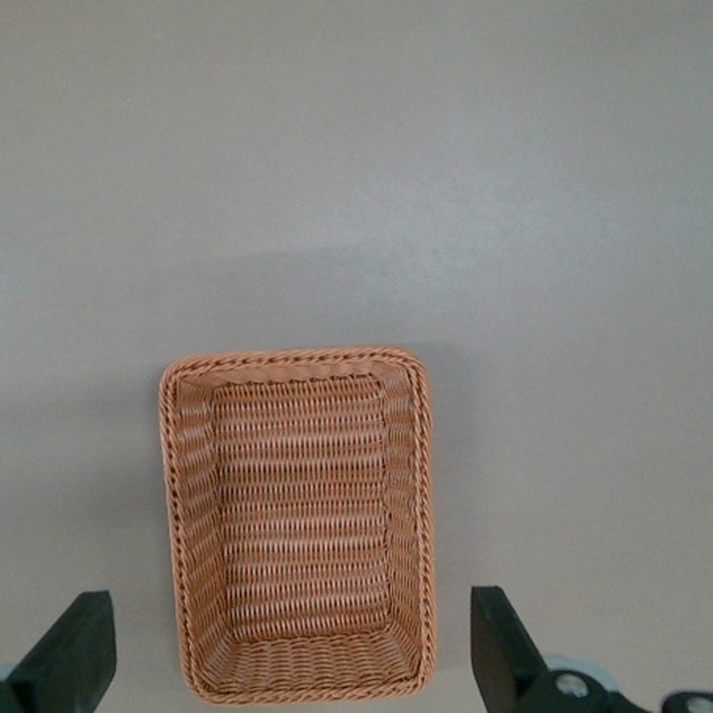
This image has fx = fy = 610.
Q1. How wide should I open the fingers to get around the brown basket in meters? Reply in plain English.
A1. About 0.242 m, judging by the image.

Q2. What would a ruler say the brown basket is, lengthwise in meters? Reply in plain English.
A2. Around 0.339 m long.

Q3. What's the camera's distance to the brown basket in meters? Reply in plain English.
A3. 0.612 m, roughly.

